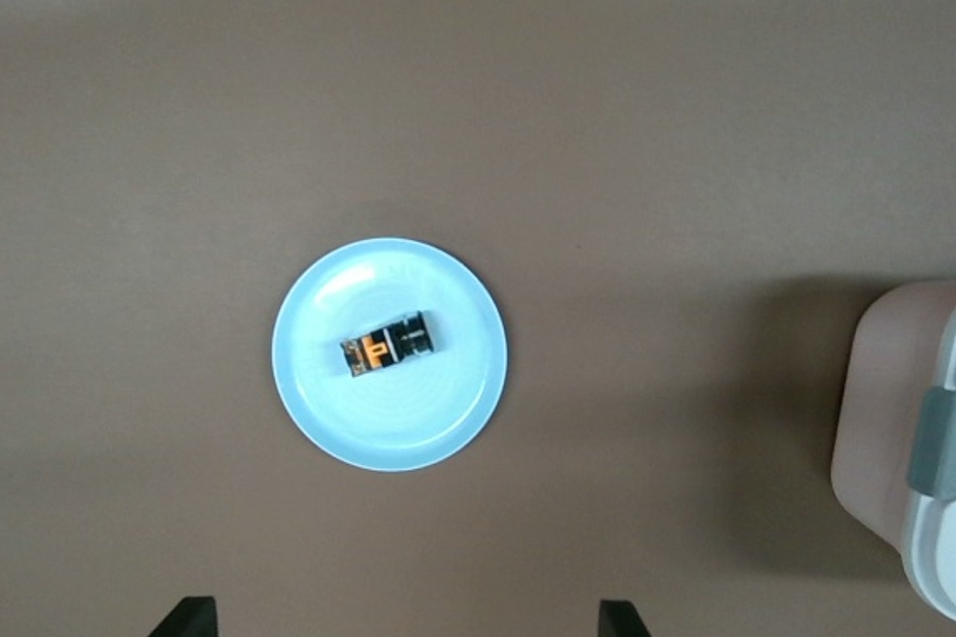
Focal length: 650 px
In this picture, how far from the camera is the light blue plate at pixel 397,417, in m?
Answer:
Approx. 0.531 m
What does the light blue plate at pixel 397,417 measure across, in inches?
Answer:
Approx. 7.3 in
